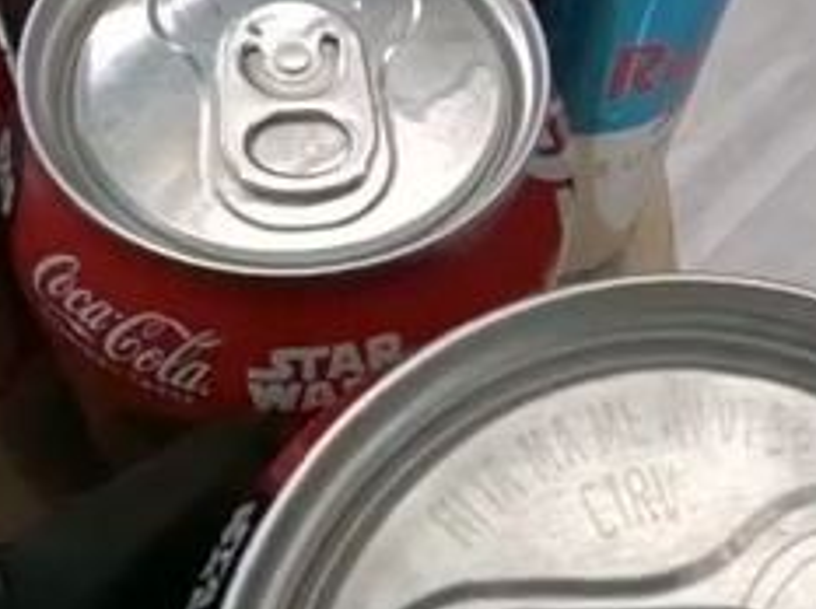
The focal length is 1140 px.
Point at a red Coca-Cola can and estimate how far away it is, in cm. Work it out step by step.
Position in the image: (299, 180)
Endpoints: (17, 202), (548, 90)
Size in the image = √((548 - 17)² + (202 - 90)²) = 543 px
Physical size ≈ 5.3 cm
Depth = focal length · physical size / size in the image = 1140 · 5.3 / 543 = 11.1 cm
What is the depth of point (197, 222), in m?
0.101
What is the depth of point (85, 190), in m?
0.101
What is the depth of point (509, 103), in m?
0.113
